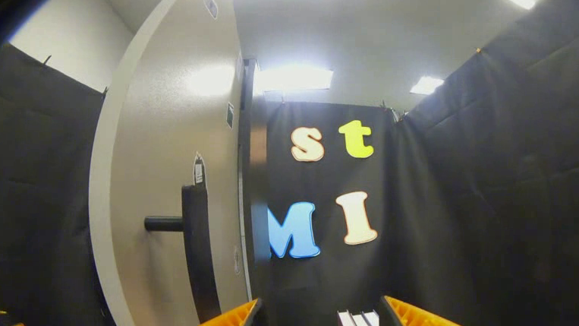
Does the spot at pixel [364, 147] appear closer to the camera than the spot at pixel [425, 296] in this picture? Return a boolean.
false
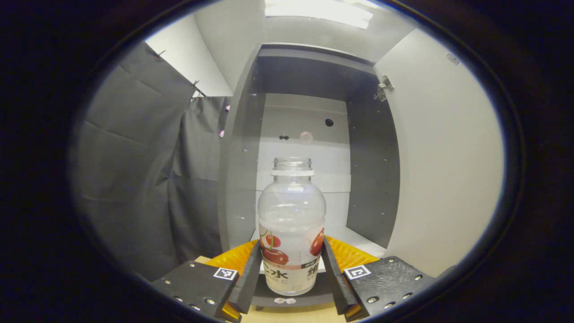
Does the upright bottle at [291, 224] appear closer to the camera than the open cabinet at [314, 134] in this picture? Return a boolean.
true
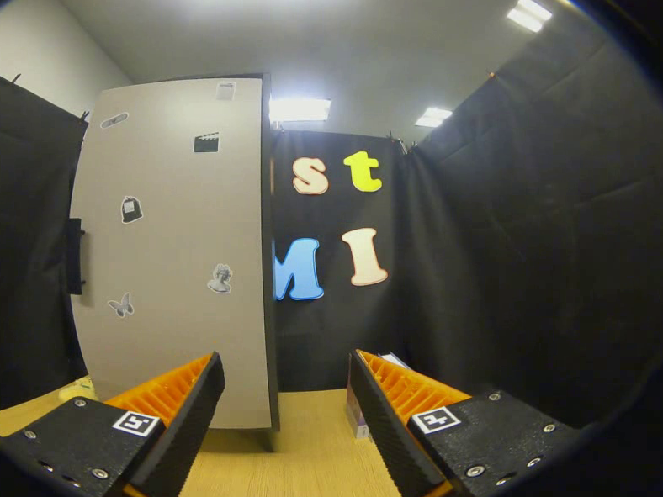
Does the spot at pixel [308, 175] appear closer to the camera than the handle at [76, 256] in this picture? Return a boolean.
false
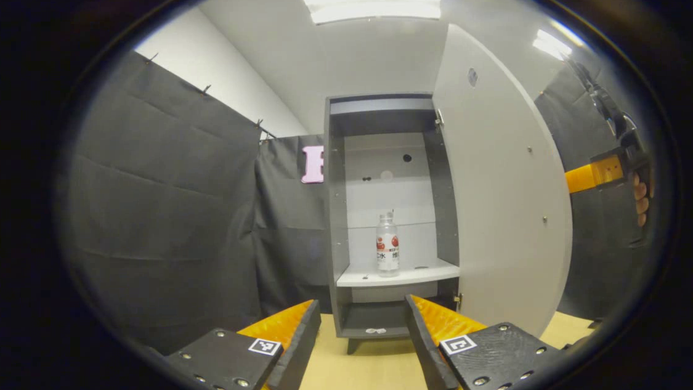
Does the spot at pixel [350, 174] appear closer to the camera than the spot at pixel [302, 220] in this picture? Return a boolean.
true
